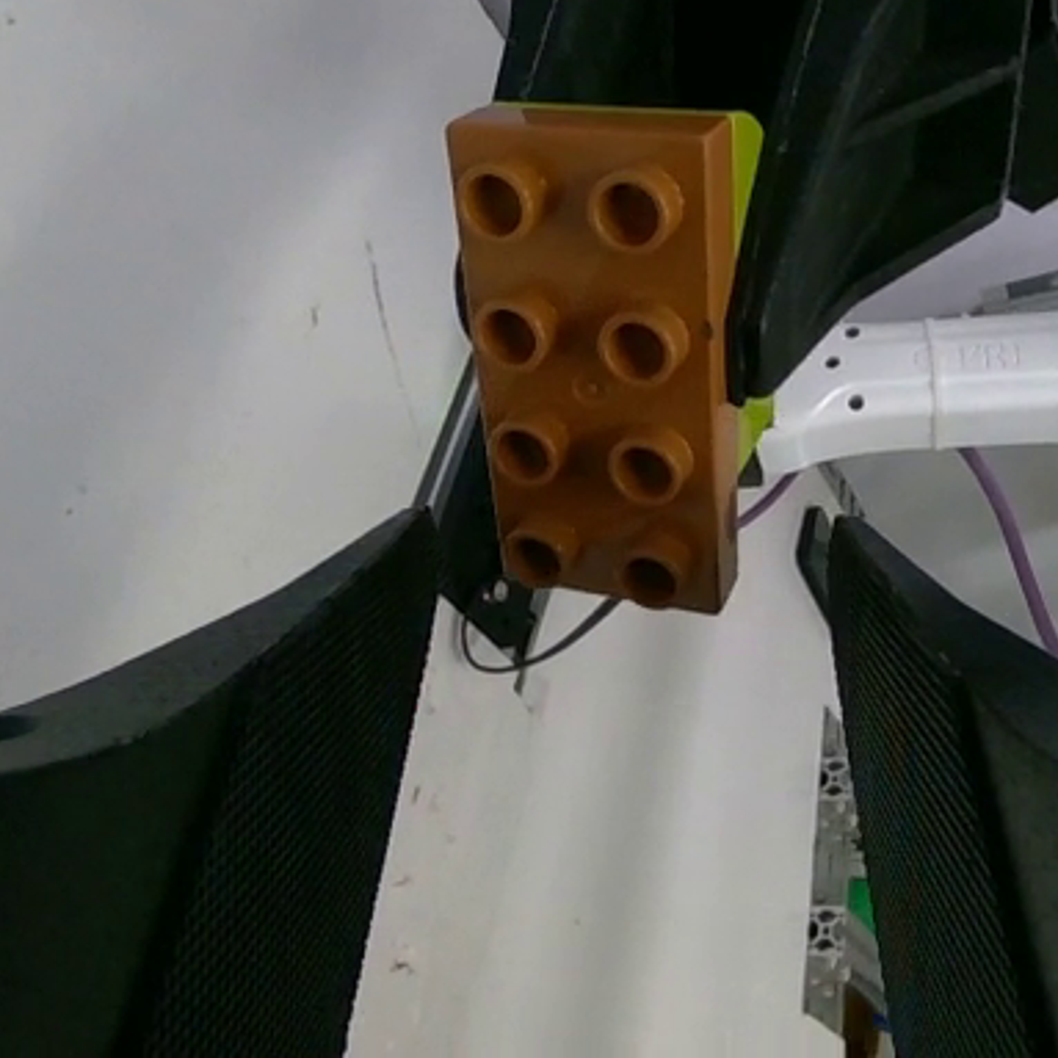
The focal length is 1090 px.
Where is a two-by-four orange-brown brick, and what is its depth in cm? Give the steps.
Position in the image: (598, 354)
Opposite edges: (595, 109), (621, 597)
Span in pixels = sqrt((621 - 595)^2 + (597 - 109)^2) = 489 px
True span: about 6.1 cm
Distance = focal length * true span / span in pixels = 1090 * 6.1 / 489 = 13.6 cm
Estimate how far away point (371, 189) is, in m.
0.526
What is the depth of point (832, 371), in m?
0.485
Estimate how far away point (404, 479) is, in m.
0.507
